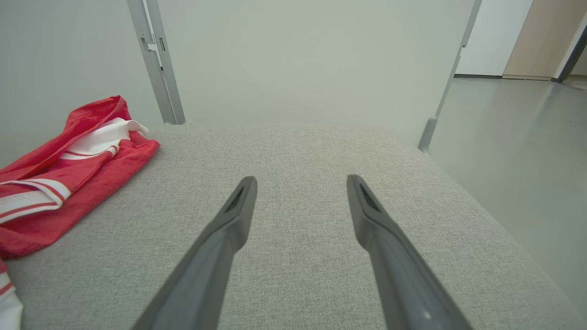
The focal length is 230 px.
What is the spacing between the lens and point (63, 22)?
1.946ft

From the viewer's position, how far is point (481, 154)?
5.215ft

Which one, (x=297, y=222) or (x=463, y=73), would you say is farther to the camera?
(x=463, y=73)

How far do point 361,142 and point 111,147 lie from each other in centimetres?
38.4

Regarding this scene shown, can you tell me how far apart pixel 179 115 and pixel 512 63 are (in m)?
3.993

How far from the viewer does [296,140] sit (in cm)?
41.0

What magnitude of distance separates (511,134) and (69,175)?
2.577 m

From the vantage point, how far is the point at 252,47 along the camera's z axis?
69.5 centimetres

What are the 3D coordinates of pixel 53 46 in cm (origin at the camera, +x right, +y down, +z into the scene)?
(-69.7, -34.6, 62.1)

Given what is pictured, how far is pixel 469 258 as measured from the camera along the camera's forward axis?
22.3 centimetres

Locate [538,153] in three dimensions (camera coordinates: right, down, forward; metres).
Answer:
(1.616, -0.076, 1.406)

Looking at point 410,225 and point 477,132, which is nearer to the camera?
point 410,225

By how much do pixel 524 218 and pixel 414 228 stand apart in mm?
1363

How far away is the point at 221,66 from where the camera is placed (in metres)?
0.714

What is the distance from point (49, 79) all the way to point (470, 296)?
3.589 ft

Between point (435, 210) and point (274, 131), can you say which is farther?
point (274, 131)

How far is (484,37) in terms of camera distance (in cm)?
263.3

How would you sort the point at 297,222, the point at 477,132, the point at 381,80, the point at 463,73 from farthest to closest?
the point at 463,73 > the point at 477,132 > the point at 381,80 > the point at 297,222

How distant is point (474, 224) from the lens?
0.264 metres

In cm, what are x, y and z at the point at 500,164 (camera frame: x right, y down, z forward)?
(141.9, -0.4, 149.5)

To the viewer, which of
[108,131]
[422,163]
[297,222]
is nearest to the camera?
[297,222]

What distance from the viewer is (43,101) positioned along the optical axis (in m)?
0.693

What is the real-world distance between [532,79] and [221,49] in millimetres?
4370
